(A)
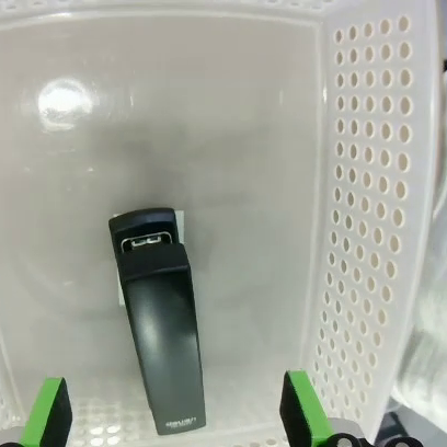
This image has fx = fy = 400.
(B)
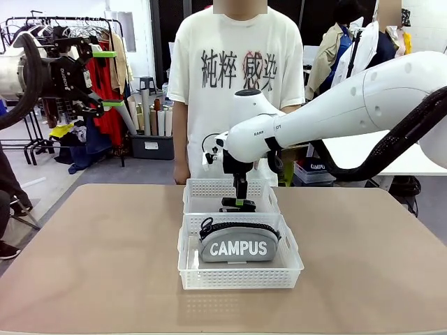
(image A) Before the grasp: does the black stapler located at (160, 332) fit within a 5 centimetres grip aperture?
yes
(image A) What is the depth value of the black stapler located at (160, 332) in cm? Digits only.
17.0
